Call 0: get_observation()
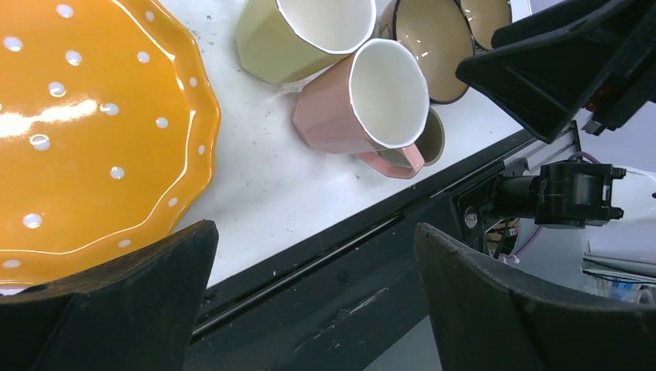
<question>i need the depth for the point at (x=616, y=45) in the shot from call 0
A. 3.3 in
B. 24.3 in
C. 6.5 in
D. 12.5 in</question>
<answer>C</answer>
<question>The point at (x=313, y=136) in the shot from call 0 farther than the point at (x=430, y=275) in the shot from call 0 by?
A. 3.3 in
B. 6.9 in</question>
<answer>B</answer>
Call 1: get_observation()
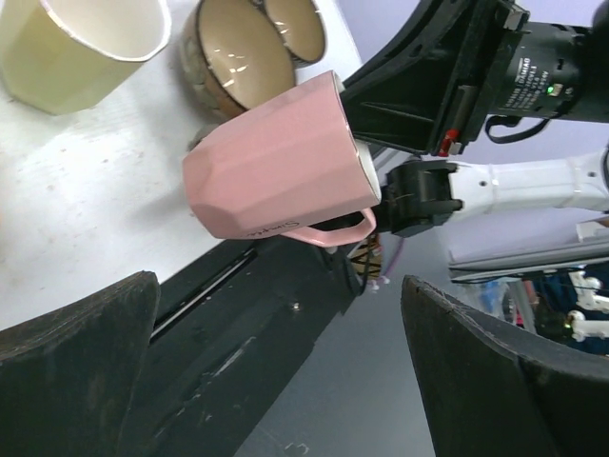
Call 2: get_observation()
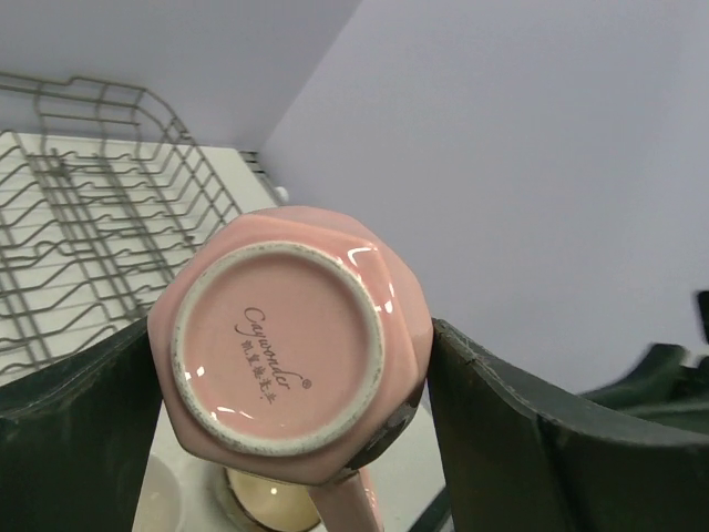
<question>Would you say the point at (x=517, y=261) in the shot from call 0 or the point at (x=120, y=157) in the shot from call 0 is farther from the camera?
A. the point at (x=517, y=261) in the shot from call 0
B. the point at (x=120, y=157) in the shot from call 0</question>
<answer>A</answer>
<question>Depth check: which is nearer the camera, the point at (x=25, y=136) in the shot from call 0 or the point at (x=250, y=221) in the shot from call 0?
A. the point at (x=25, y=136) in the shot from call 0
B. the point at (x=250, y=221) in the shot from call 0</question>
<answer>A</answer>
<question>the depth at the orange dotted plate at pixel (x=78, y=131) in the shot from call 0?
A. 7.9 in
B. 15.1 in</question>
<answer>A</answer>
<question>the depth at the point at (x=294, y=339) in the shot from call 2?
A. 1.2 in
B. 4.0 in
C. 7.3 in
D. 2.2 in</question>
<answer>B</answer>
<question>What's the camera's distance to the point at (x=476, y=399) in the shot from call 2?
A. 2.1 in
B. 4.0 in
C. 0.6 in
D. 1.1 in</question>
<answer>B</answer>
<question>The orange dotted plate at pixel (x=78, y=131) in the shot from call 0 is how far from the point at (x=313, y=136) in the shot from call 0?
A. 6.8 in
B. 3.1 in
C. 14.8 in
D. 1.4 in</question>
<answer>A</answer>
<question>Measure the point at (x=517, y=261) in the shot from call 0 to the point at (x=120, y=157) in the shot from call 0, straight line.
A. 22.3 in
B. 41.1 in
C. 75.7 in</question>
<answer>A</answer>
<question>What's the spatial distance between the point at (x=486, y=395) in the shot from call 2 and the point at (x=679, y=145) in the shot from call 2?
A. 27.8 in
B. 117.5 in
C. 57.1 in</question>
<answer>A</answer>
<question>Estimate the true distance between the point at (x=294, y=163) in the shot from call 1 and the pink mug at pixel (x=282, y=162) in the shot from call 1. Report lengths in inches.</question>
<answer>0.3 in.</answer>
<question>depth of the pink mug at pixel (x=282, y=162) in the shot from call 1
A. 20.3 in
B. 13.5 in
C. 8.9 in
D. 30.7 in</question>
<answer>C</answer>
